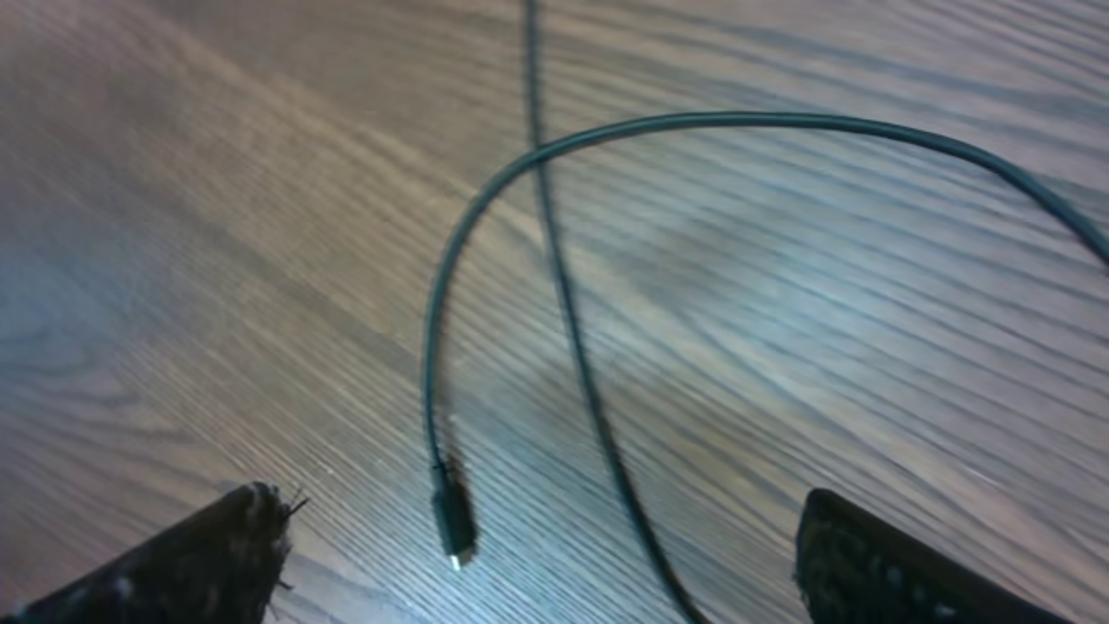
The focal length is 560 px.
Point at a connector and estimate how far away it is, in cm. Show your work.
Pixel: (447, 501)
Edges: (441, 467), (465, 563)
Apparent size = √((465 - 441)² + (563 - 467)²) = 99 px
True size ≈ 4.0 cm
Depth = focal length · true size / apparent size = 560 · 4.0 / 99 = 22.6 cm
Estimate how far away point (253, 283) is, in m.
0.250
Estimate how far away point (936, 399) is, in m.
0.186
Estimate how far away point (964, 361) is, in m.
0.184
